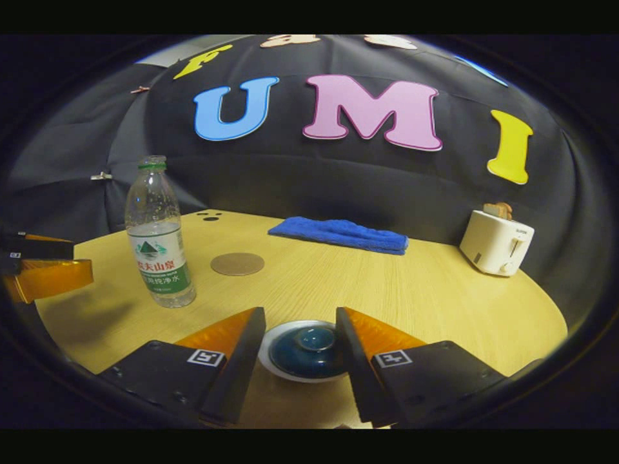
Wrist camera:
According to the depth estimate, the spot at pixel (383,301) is 288 mm from the camera.
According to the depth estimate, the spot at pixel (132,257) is 368 mm from the camera.
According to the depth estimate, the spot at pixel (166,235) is 197 mm from the camera.
